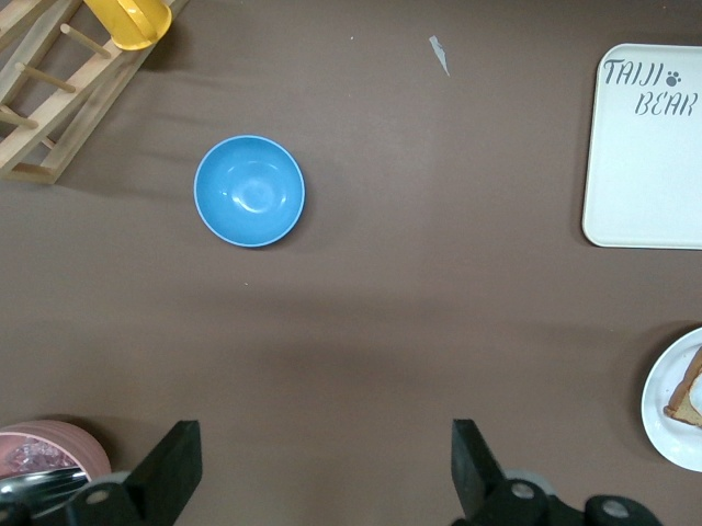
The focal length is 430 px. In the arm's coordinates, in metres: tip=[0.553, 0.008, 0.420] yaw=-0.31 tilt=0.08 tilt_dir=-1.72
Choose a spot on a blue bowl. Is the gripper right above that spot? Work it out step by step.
Blue bowl: pixel (249, 185)
Going straight down, the gripper lands at: (343, 262)
Gap right in the picture ≈ -0.119 m
Gap up in the picture ≈ 0.105 m
Picture right, in the arm's axes = (cos(yaw), sin(yaw)) = (cos(-0.31), sin(-0.31)) = (0.952, -0.305)
Picture up, in the arm's axes = (-sin(yaw), cos(yaw)) = (0.305, 0.952)
Move = gap right × picture right + gap up × picture up = -0.119 × (0.952, -0.305) + 0.105 × (0.305, 0.952) = (-0.081, 0.136) m
New position = tip + move = (0.553, 0.008) + (-0.081, 0.136) = (0.472, 0.144) m
Length of the move = √((-0.081)² + 0.136²) = 0.158 m
Lined up (within 0.02 m)? 0.158 ≥ 0.02, so no
